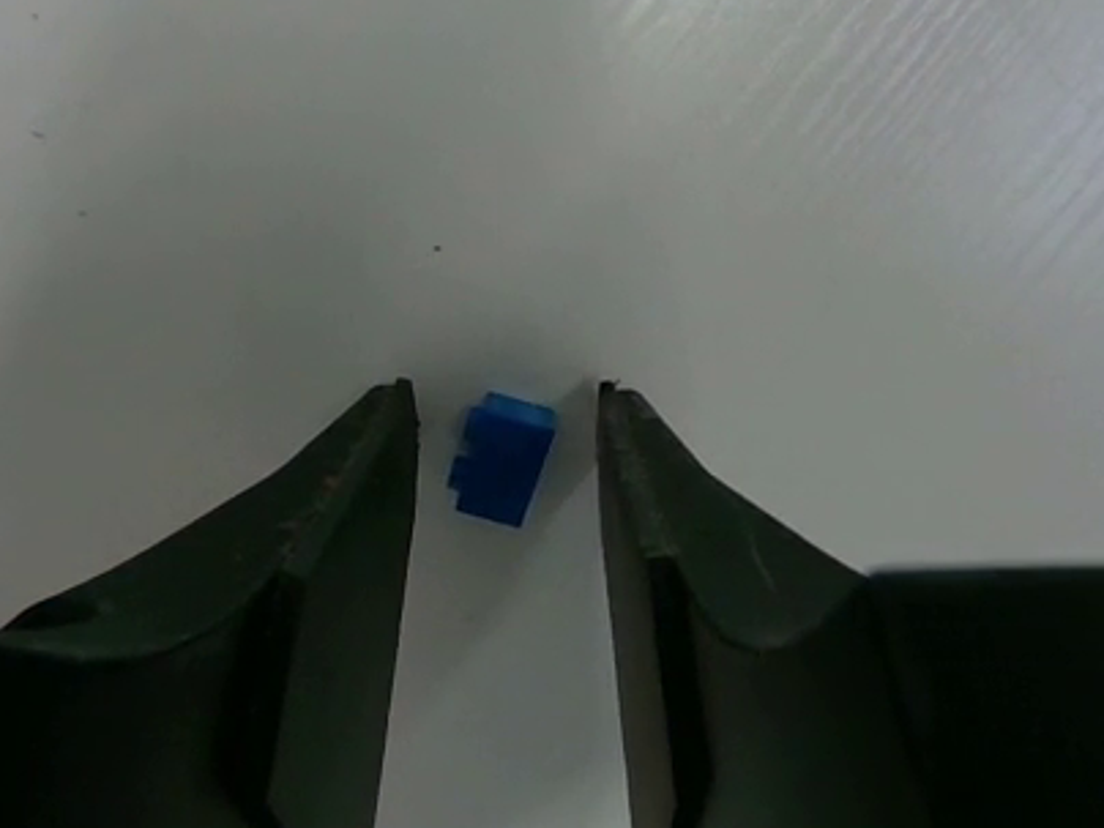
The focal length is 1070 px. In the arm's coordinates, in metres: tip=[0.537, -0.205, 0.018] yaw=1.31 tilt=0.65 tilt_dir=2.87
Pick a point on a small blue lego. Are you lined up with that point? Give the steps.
Small blue lego: at (506, 457)
Where the gripper would land if lowered straight down: (502, 413)
Offset right in the image ~ 0.001 m
Offset up in the image ~ -0.005 m
Image right, in the arm's axes = (cos(yaw), sin(yaw)) = (cos(1.31), sin(1.31)) = (0.258, 0.966)
Image up, in the arm's axes = (-sin(yaw), cos(yaw)) = (-0.966, 0.258)
Move = offset right * image right + offset up * image up = 0.001 * (0.258, 0.966) + (-0.005) * (-0.966, 0.258) = (0.005, 0.000) m
Goal = tip + move = (0.537, -0.205) + (0.005, 0.000) = (0.542, -0.205) m
Length of the move = sqrt(0.005**2 + 0.000**2) = 0.005 m
Lined up (within 0.02 m)? 0.005 < 0.02, so yes
